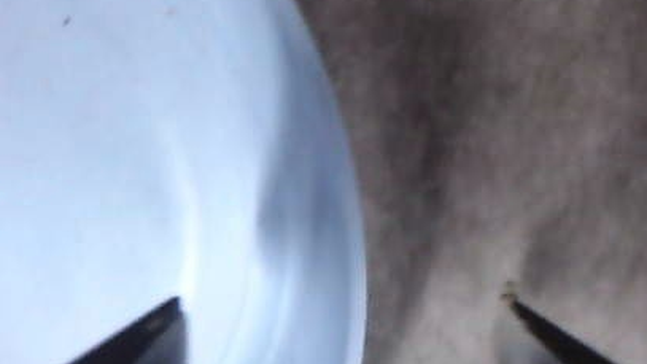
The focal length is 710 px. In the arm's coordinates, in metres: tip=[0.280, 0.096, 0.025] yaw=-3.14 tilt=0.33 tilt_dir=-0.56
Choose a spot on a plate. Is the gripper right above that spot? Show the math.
Plate: pixel (27, 116)
Where the gripper would land: (346, 307)
Error right in the picture ~ -0.075 m
Error up in the picture ~ 0.033 m
Picture right, in the arm's axes = (cos(yaw), sin(yaw)) = (cos(-3.14), sin(-3.14)) = (-1.000, -0.002)
Picture up, in the arm's axes = (-sin(yaw), cos(yaw)) = (0.002, -1.000)
Move = error right * picture right + error up * picture up = -0.075 * (-1.000, -0.002) + 0.033 * (0.002, -1.000) = (0.075, -0.033) m
Goal = tip + move = (0.280, 0.096) + (0.075, -0.033) = (0.355, 0.063) m
Length of the move = sqrt(0.075**2 + (-0.033)**2) = 0.082 m
Lined up (within 0.02 m)? 0.082 >= 0.02, so no
